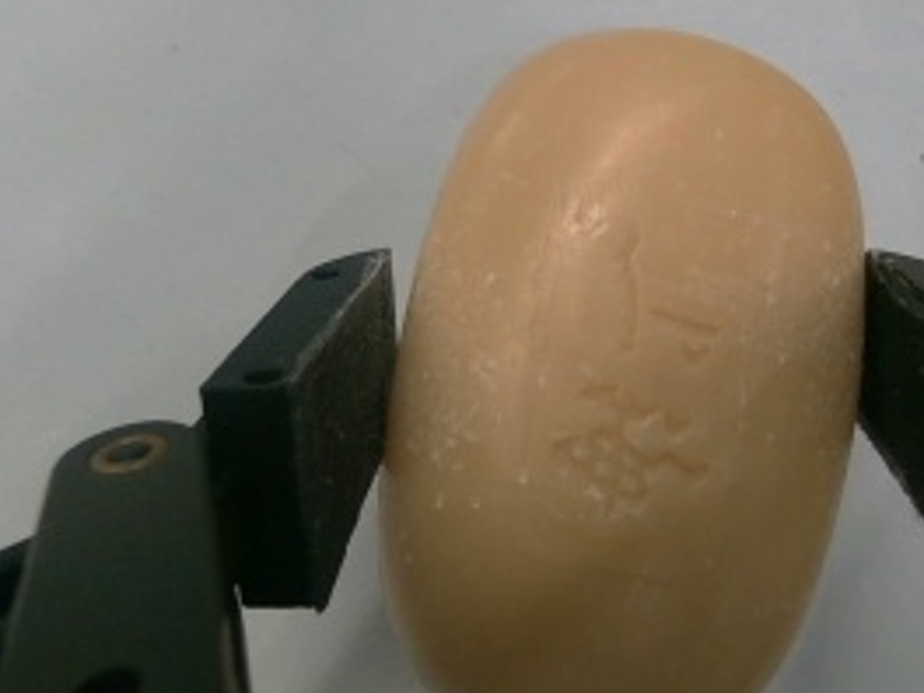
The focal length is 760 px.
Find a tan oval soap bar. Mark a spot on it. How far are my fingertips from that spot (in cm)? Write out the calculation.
Where the fingertips would meet: pixel (611, 289), depth ≈ 10.8 cm
Tan oval soap bar: pixel (631, 358), depth ≈ 8.1 cm
Forward = object depth - fingertip depth = 8.1 - 10.8 = -2.7 cm
Right of the fingertips ≈ 0.1 cm
Down from the fingertips ≈ 0.9 cm
Distance = sqrt(forward^2 + right^2 + down^2) = sqrt((-2.7)^2 + 0.1^2 + 0.9^2) = 2.8 cm
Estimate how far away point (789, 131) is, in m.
0.09
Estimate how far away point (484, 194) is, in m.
0.09
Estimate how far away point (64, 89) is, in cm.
14.1
